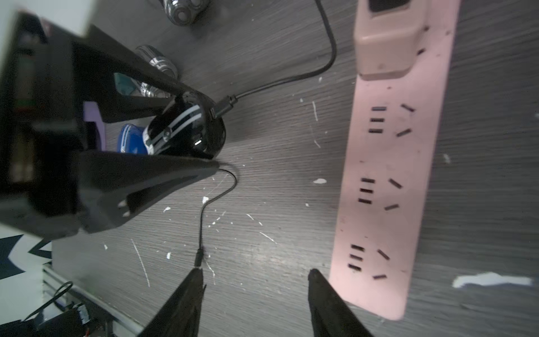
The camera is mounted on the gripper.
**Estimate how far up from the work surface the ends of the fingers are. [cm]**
8.5 cm

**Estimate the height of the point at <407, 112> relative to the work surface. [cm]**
2.4 cm

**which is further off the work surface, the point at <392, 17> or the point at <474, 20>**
the point at <392, 17>

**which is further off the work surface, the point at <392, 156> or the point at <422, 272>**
the point at <392, 156>

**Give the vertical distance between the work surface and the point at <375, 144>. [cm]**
2.5 cm

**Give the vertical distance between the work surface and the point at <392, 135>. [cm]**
2.5 cm

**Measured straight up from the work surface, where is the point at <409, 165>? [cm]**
2.5 cm

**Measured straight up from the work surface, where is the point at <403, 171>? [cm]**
2.6 cm

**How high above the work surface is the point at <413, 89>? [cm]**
2.5 cm

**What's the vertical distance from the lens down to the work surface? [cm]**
16.7 cm

